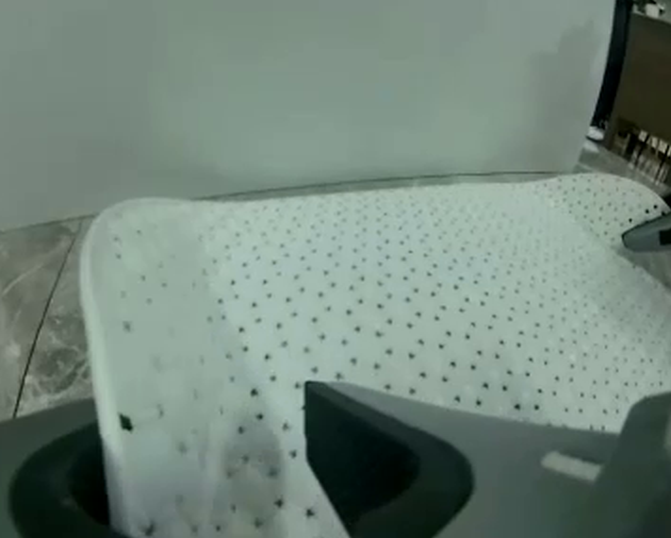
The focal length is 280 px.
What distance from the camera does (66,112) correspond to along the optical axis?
179mm

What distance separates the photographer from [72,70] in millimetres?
159

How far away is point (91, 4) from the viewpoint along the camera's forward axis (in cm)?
13.3

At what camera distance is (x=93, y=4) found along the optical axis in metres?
0.134
